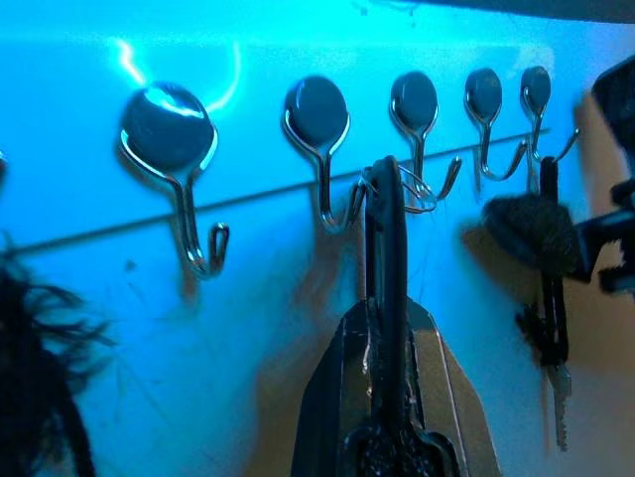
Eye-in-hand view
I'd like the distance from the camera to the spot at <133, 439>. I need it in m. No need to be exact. Around 0.09 m
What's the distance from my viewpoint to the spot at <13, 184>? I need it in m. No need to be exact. Around 0.08 m
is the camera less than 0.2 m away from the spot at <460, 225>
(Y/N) Y
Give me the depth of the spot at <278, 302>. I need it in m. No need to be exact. Around 0.11 m
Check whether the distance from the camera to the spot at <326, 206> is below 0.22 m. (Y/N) Y
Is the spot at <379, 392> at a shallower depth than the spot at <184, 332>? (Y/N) Y
